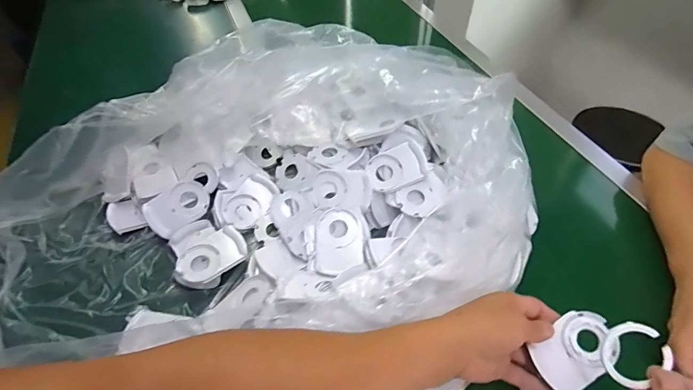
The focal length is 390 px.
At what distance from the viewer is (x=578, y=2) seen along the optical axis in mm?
1638

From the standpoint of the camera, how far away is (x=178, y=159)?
1.949ft

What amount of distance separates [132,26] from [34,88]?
57.3 cm

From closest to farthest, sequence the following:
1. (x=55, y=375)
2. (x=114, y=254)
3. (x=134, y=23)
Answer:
(x=55, y=375) → (x=114, y=254) → (x=134, y=23)

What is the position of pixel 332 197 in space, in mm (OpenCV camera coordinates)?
(-19, 3, 541)

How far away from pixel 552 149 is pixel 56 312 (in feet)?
5.956

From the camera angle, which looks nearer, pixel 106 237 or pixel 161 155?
pixel 106 237

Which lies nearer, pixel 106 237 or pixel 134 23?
pixel 106 237

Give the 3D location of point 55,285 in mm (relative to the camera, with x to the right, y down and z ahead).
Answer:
(-378, 117, 513)

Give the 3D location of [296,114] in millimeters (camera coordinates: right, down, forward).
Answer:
(-70, -113, 558)

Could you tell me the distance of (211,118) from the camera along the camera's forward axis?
1.901 feet

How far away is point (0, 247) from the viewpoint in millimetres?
515

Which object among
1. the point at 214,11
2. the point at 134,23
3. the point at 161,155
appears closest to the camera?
the point at 161,155

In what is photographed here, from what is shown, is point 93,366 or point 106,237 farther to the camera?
point 106,237

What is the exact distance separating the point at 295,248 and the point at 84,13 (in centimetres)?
127.4

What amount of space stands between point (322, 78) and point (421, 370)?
0.408 meters

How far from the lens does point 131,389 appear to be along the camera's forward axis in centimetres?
24.0

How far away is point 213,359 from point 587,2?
6.445 ft

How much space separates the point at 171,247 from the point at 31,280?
0.572 ft

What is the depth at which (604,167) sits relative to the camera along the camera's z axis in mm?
682

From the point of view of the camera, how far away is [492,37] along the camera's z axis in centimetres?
176.0

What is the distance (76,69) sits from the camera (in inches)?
57.83

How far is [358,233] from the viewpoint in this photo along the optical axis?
0.498 meters
